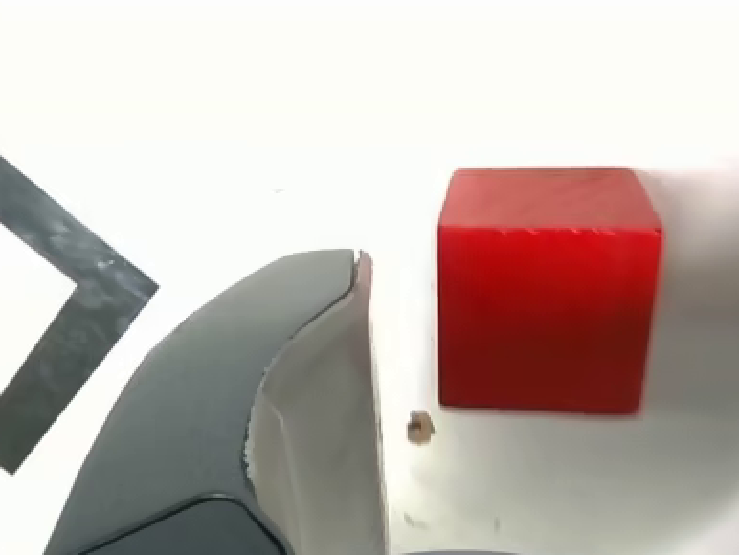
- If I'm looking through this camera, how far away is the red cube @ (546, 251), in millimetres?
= 133
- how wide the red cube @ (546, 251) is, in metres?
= 0.039
